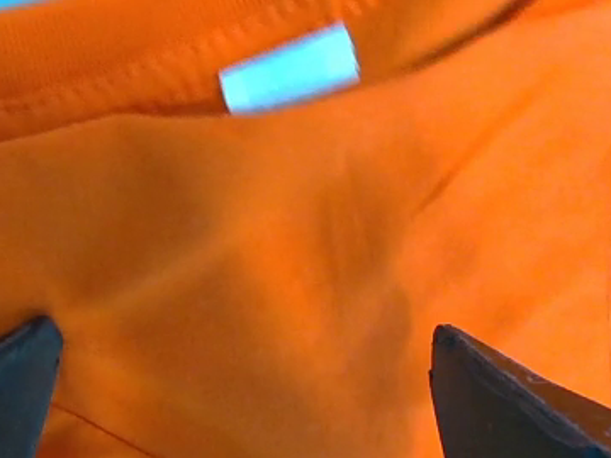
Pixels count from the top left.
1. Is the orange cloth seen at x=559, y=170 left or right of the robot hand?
My answer: right.
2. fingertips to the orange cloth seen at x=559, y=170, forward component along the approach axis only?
4.0 cm along the approach axis.
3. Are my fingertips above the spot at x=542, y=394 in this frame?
Yes.
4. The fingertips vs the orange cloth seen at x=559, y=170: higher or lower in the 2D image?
The fingertips are lower in the 2D image.
